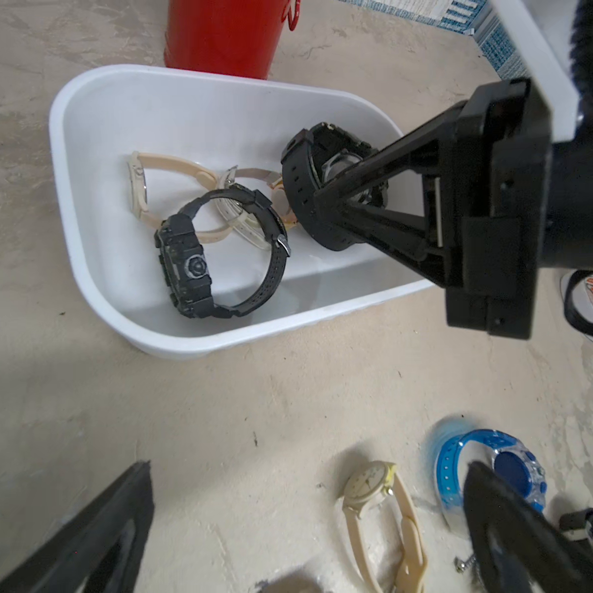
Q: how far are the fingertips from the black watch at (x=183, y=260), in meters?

About 0.121 m

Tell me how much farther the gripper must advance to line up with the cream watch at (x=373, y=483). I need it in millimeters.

About 62 mm

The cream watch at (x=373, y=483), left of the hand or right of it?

Right

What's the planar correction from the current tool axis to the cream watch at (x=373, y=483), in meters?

0.037 m to the right / 0.095 m down

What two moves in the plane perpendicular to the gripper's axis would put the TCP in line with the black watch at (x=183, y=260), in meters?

0.066 m to the left / 0.021 m up

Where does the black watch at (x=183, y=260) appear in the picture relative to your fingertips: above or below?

Above

